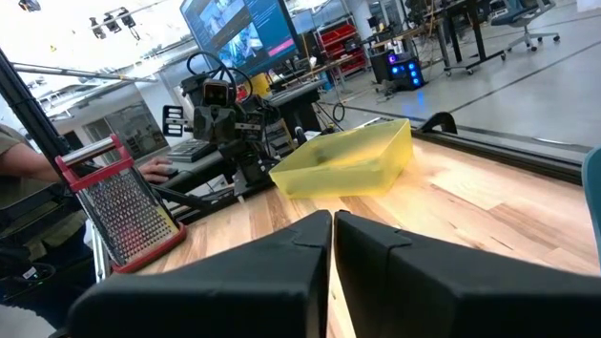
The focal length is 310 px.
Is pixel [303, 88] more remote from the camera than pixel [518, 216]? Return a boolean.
true

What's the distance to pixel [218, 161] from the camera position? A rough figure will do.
1041 millimetres

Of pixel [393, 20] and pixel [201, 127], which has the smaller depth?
pixel [201, 127]

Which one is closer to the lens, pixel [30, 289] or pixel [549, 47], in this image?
pixel [30, 289]

